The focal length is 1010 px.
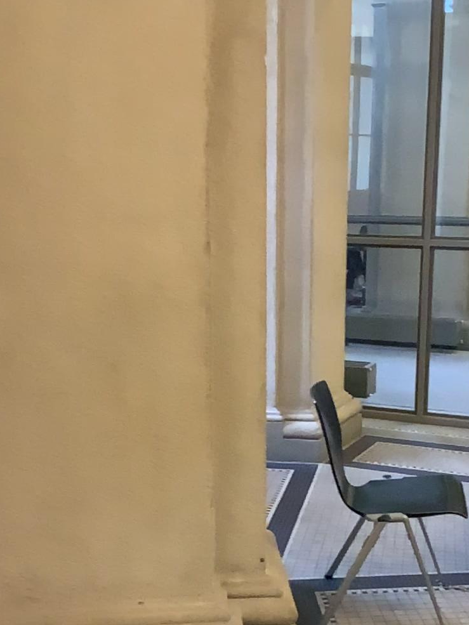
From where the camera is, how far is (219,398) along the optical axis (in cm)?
311

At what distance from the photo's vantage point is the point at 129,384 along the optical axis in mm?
2943

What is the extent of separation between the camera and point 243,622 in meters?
3.30

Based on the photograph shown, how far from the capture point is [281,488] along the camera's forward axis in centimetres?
479

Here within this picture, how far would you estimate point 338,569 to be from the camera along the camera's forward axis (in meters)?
3.86

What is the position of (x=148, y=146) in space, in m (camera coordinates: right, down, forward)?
(-0.23, -0.45, 2.85)

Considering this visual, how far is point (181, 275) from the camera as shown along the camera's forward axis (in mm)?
2903

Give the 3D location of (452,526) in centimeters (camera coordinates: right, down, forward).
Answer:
(95, 93, 430)

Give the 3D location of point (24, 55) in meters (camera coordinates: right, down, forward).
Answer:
(-0.55, -0.67, 2.80)

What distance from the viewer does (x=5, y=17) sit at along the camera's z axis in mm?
2783

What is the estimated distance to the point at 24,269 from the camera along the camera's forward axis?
288 cm

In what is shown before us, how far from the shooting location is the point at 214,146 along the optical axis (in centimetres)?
297
